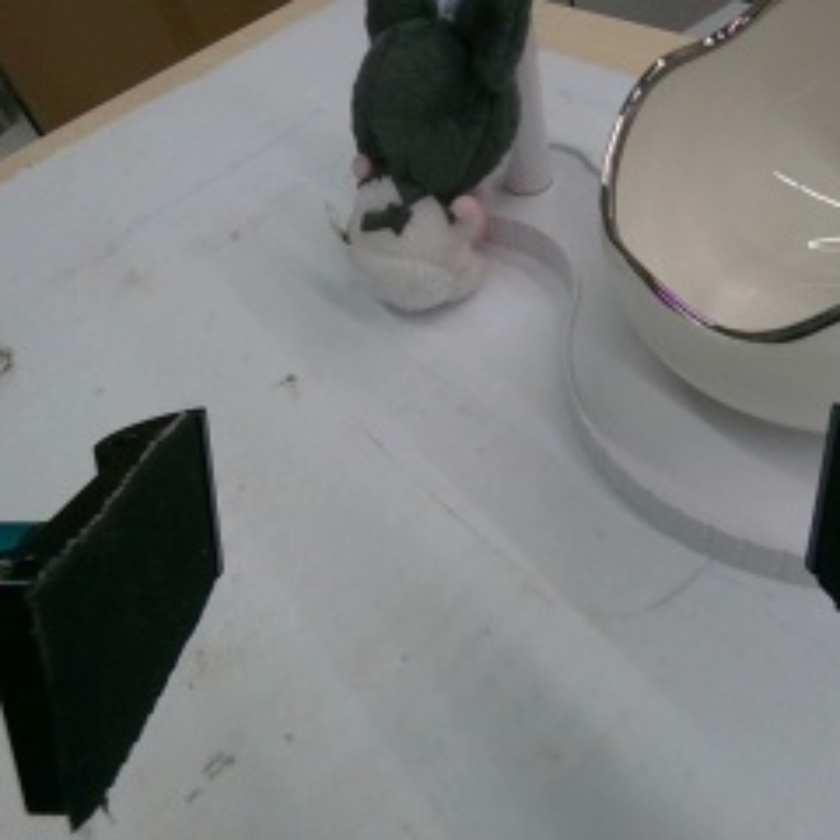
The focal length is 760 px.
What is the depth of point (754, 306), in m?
0.25
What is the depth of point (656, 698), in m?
0.20
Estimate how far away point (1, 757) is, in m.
0.23
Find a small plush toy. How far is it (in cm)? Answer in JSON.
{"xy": [435, 106], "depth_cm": 25.3}
